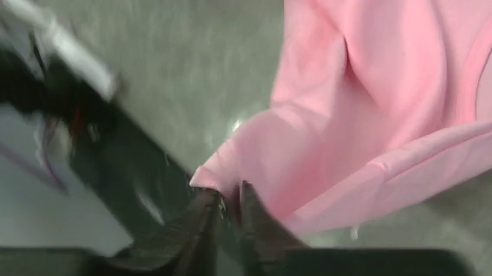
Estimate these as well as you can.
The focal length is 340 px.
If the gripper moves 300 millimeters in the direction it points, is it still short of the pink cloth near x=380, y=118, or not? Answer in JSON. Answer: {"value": false}
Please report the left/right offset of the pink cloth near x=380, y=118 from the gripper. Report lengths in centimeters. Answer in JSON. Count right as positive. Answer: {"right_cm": 12.8}
